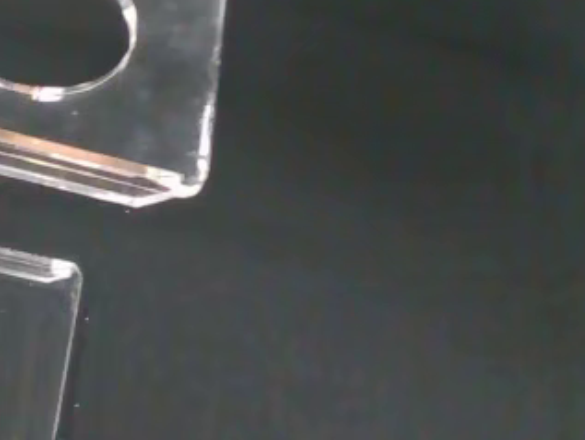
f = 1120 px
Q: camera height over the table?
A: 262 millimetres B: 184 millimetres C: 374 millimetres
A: C
